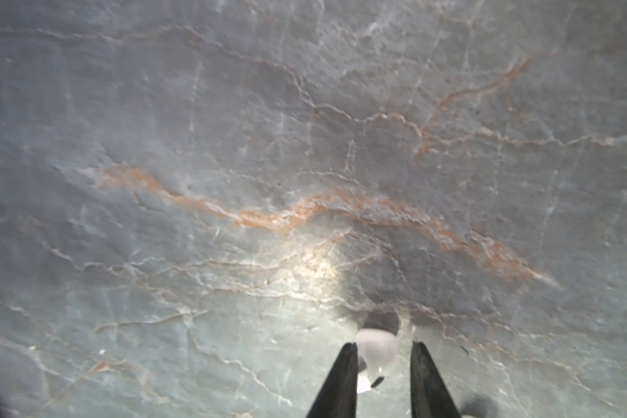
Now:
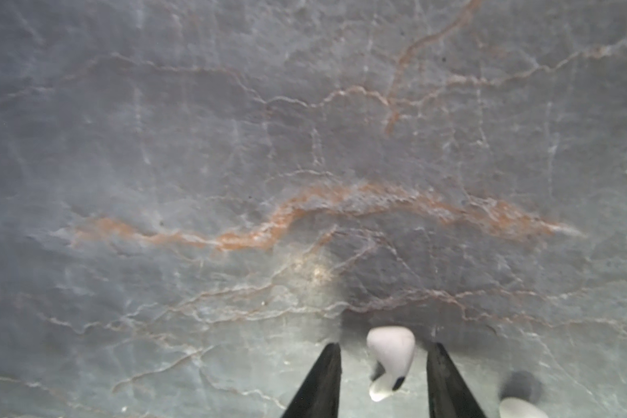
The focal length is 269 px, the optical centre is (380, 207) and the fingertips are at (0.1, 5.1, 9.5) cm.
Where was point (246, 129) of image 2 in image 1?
[291, 125]
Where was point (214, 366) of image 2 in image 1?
[203, 329]
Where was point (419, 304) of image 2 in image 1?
[406, 315]
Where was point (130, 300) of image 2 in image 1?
[138, 250]
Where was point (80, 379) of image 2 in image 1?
[65, 313]
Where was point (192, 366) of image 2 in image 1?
[182, 325]
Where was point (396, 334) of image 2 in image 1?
[383, 337]
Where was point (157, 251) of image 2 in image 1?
[177, 211]
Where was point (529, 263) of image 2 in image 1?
[510, 301]
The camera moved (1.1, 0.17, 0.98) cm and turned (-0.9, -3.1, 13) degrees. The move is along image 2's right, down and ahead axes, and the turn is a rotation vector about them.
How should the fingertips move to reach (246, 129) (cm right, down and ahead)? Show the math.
Match in image 1: (291, 125)
Lens distortion: small
With the camera's turn undone = (291, 125) rotated by (0.9, 3.1, -13) degrees = (290, 142)
Shift in x = 290 − 246 = 44 px
Pixels from centre = 290 − 380 = -90 px
Depth = (focal length × move right − pixels from centre × move ahead) ÷ shift = (269 × 1.1 − (-90) × 0.98) ÷ 44 = (295.9 − (-88.2)) ÷ 44 = 384.1 ÷ 44 = 8.7 cm
Right of the camera ≈ -4.4 cm
Down from the camera ≈ -2.3 cm
From the fingertips = (right, down, depth) − fingertips = (-4.4, -2.3, 8.7) − (0.1, 5.1, 9.5) = (-4.5, -7.4, -0.8) cm
Between the fingers? no
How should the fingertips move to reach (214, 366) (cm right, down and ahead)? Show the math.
Match in image 1: (203, 329)
Lens distortion: small
With the camera's turn undone = (203, 329) rotated by (0.9, 3.1, -13) degrees = (254, 354)
Shift in x = 254 − 214 = 40 px
Pixels from centre = 254 − 380 = -126 px
Depth = (focal length × move right − pixels from centre × move ahead) ÷ shift = (269 × 1.1 − (-126) × 0.98) ÷ 40 = (295.9 − (-123.48)) ÷ 40 = 419.38 ÷ 40 = 10.5 cm
Right of the camera ≈ -6.5 cm
Down from the camera ≈ 5.8 cm
From the fingertips = (right, down, depth) − fingertips = (-6.5, 5.8, 10.5) − (0.1, 5.1, 9.5) = (-6.6, 0.7, 1.0) cm
Between the fingers? no
